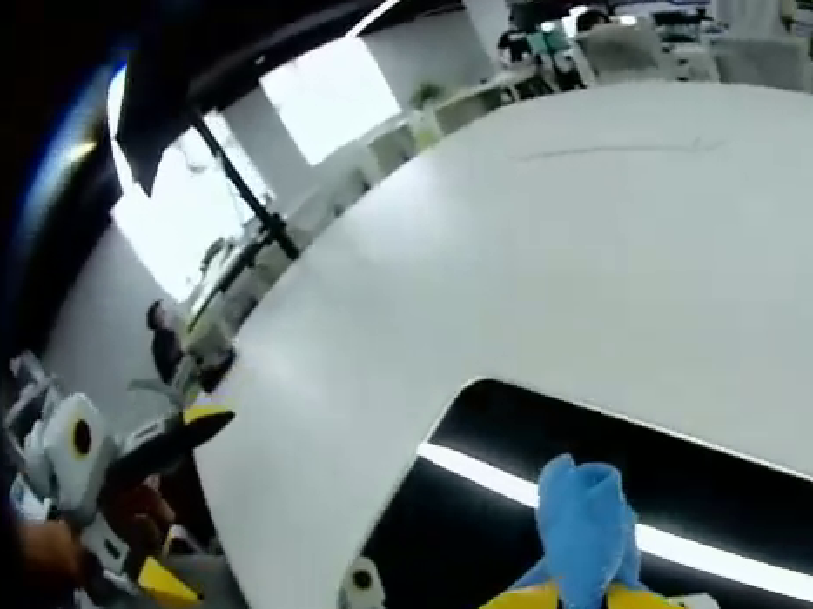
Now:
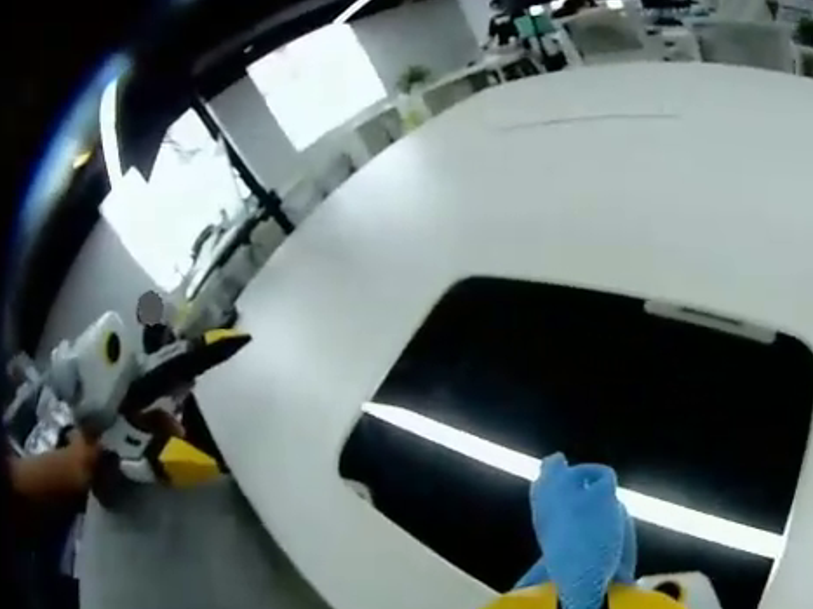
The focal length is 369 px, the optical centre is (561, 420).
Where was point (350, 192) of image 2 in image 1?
[360, 216]
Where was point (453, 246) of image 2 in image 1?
[468, 312]
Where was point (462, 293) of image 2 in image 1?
[481, 391]
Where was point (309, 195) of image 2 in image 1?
[321, 212]
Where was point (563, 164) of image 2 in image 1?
[597, 206]
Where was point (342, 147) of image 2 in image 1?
[355, 162]
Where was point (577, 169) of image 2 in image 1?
[615, 215]
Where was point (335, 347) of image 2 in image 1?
[331, 431]
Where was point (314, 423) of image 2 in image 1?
[312, 530]
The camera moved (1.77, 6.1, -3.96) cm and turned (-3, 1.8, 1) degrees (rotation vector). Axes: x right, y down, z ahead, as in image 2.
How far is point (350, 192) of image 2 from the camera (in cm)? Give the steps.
Match in image 1: (360, 216)
Lens distortion: too large to triangulate
Depth: about 53.6 cm
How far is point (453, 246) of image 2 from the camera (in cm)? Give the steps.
Match in image 1: (468, 312)
Lens distortion: too large to triangulate
Depth: about 27.8 cm
